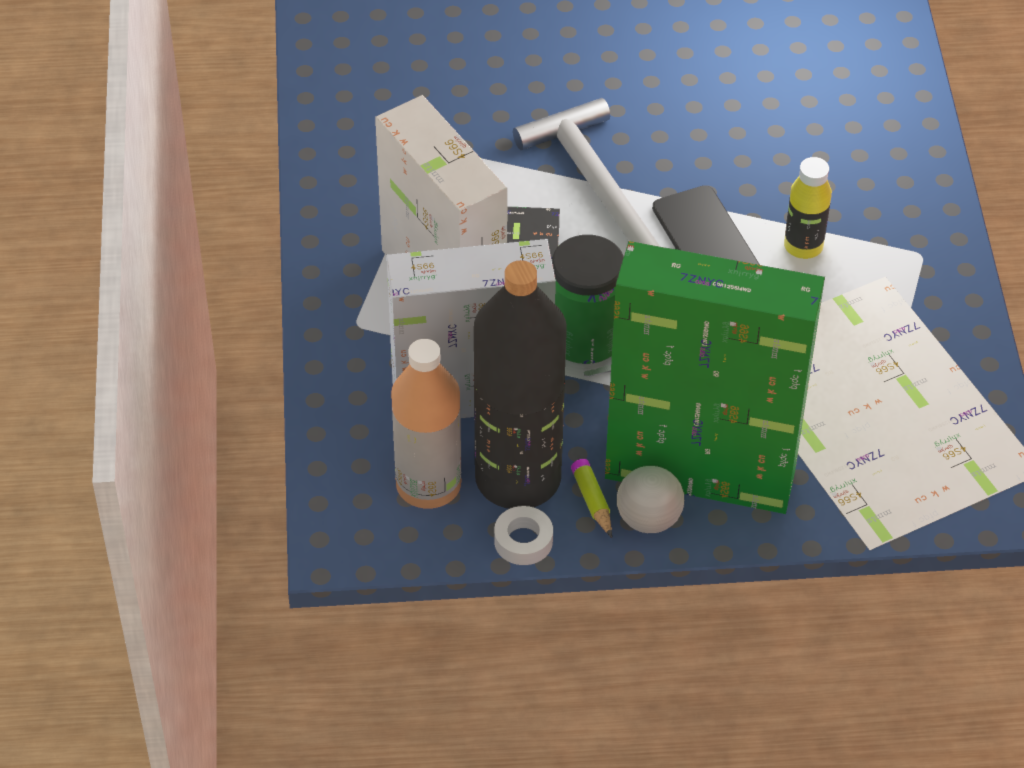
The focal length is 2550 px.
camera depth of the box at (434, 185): 2.56m.
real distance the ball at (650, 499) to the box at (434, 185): 0.38m.
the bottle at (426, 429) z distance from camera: 2.46m.
